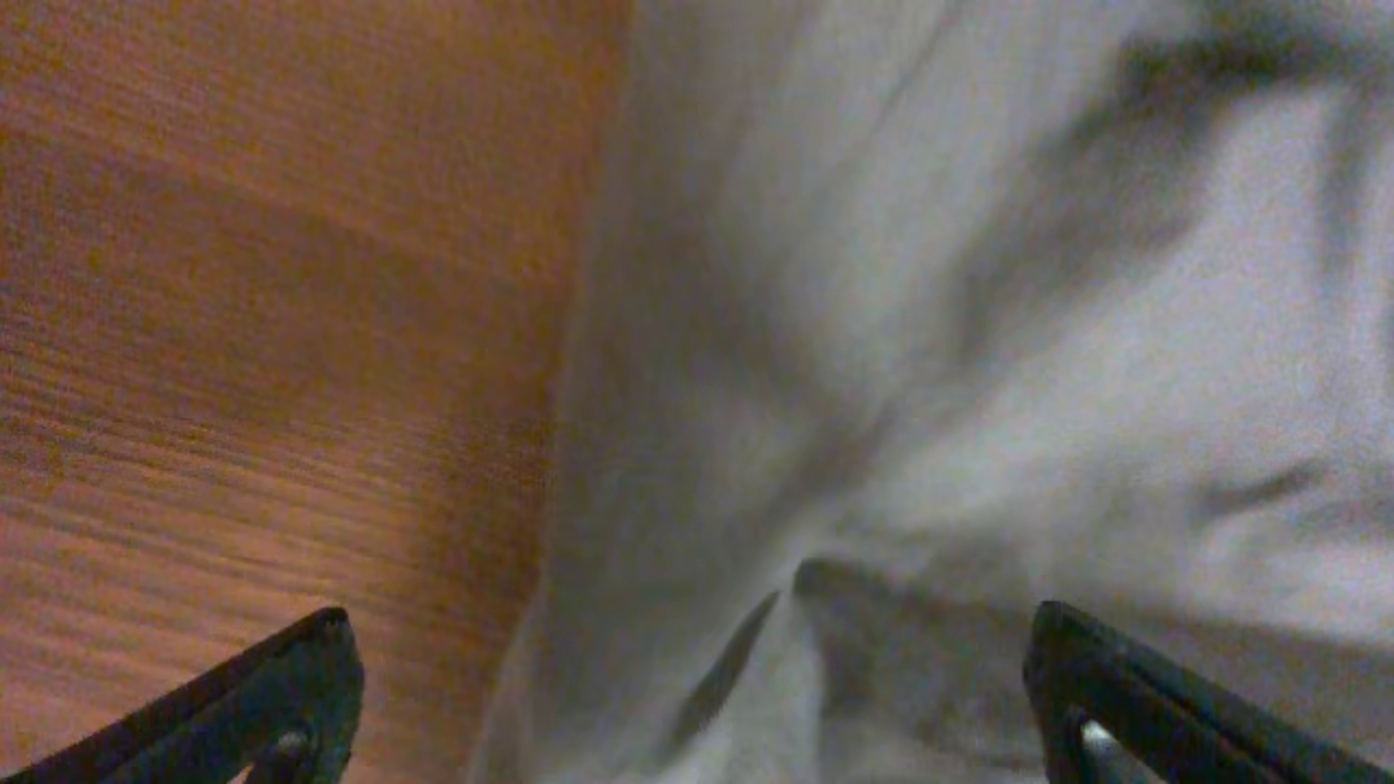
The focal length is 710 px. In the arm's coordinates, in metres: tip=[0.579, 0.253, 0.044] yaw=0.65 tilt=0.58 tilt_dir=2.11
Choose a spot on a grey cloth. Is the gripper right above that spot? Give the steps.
Grey cloth: pixel (981, 371)
Where the gripper would land: (675, 586)
Error right in the image ≈ 0.068 m
Error up in the image ≈ 0.046 m
Image right, in the arm's axes = (cos(yaw), sin(yaw)) = (cos(0.65), sin(0.65)) = (0.796, 0.605)
Image up, in the arm's axes = (-sin(yaw), cos(yaw)) = (-0.605, 0.796)
Move = error right · image right + error up · image up = 0.068 · (0.796, 0.605) + 0.046 · (-0.605, 0.796) = (0.026, 0.078) m
New position = tip + move = (0.579, 0.253) + (0.026, 0.078) = (0.605, 0.331) m
Distance to move = √(0.026² + 0.078²) = 0.082 m
Lined up (within 0.02 m)? 0.082 ≥ 0.02, so no
